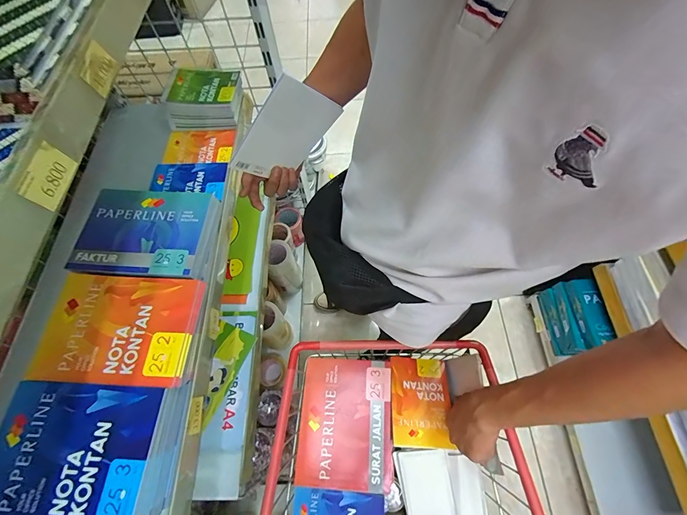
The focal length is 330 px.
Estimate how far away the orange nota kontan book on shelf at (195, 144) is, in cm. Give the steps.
Edge pixels: (165, 147), (234, 145)
Physical size: about 15.3 cm
Size in the image = sqrt((234 - 165)^2 + (147 - 145)^2) = 69 px
Depth = focal length * physical size / size in the image = 330 * 15.3 / 69 = 73.2 cm
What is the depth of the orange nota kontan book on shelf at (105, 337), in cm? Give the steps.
Edge pixels: (26, 378), (205, 284)
Physical size: about 30.6 cm
Size in the image = sqrt((205 - 26)^2 + (378 - 284)^2) = 202 px
Depth = focal length * physical size / size in the image = 330 * 30.6 / 202 = 50.0 cm
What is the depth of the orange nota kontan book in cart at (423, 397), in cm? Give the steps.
Edge pixels: (423, 358), (423, 448)
Physical size: about 16.5 cm
Size in the image = 448 - 358 = 90 px
Depth = focal length * physical size / size in the image = 330 * 16.5 / 90 = 60.5 cm
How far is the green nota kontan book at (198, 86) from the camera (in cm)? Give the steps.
Edge pixels: (169, 87), (238, 90)
Physical size: about 15.4 cm
Size in the image = sqrt((238 - 169)^2 + (90 - 87)^2) = 69 px
Depth = focal length * physical size / size in the image = 330 * 15.4 / 69 = 73.7 cm
